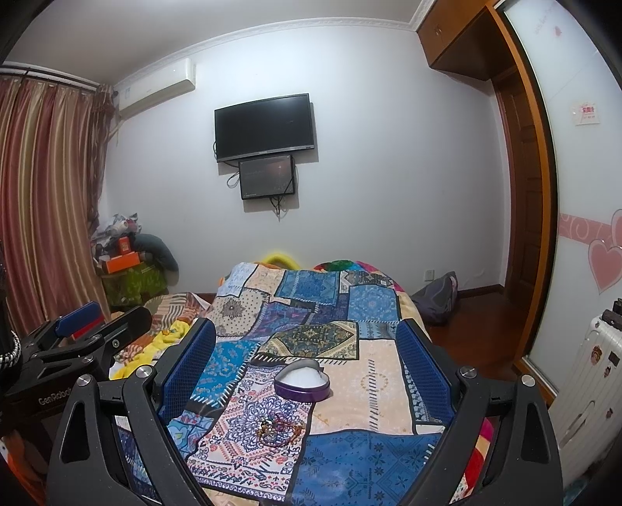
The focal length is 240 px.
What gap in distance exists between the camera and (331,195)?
5.503 feet

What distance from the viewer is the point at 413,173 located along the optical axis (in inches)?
62.58

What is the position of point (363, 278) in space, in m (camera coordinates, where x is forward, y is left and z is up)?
(1.003, -0.259, -0.092)

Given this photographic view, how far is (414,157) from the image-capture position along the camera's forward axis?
1.56 m

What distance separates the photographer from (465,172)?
5.056 ft

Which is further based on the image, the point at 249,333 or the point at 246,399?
the point at 249,333

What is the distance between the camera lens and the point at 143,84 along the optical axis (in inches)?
54.68

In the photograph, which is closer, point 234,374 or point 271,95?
point 234,374

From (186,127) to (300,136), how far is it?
976 millimetres

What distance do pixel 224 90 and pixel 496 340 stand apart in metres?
2.78

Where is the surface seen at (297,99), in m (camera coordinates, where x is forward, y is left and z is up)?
(1.451, 0.041, 1.124)

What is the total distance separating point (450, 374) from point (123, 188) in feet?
8.30

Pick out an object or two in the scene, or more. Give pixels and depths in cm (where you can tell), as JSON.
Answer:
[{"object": "white suitcase", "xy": [582, 373]}, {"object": "dark bag", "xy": [437, 301], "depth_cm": 145.8}]

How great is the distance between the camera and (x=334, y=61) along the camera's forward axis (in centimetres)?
141.0

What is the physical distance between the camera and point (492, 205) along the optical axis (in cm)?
158.0

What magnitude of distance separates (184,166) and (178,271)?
2.919ft

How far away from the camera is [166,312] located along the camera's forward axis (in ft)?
3.84
